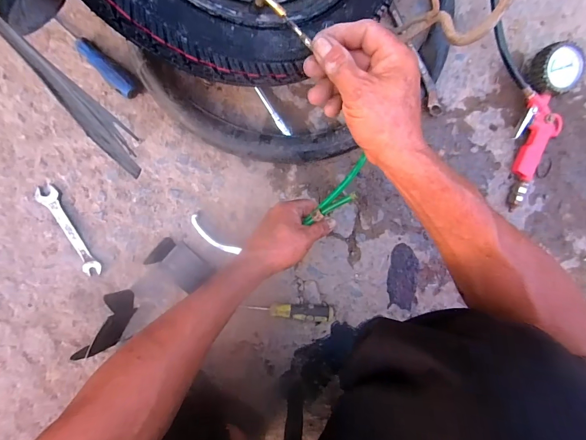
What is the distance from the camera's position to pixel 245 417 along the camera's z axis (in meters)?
0.57

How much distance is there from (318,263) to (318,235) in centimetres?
13.1

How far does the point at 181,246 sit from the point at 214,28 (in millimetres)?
346

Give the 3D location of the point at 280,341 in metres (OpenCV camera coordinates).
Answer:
(-0.019, 0.206, 0.548)

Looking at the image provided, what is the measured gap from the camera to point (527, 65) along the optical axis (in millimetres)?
481

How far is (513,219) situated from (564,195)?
9.3cm

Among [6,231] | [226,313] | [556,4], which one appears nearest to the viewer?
[226,313]

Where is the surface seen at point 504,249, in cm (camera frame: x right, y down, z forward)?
(18.3, 2.5, 26.6)

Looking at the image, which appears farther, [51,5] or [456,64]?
[456,64]

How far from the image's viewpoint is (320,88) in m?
0.30

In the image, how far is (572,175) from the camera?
508 mm

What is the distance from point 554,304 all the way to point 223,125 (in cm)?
44.1

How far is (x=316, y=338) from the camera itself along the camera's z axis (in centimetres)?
55.1

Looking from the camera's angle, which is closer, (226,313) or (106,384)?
(106,384)

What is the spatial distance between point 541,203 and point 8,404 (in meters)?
0.97

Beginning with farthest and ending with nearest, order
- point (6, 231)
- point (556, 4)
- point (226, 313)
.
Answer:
1. point (6, 231)
2. point (556, 4)
3. point (226, 313)

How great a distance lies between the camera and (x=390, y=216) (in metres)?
0.52

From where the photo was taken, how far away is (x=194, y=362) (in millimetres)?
327

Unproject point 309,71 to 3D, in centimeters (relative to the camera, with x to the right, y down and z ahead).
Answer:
(1.6, -13.5, 29.4)

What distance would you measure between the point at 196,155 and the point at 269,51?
25.6 centimetres

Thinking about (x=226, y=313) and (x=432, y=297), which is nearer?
(x=226, y=313)

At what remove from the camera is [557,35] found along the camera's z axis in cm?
47.5

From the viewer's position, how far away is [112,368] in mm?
293
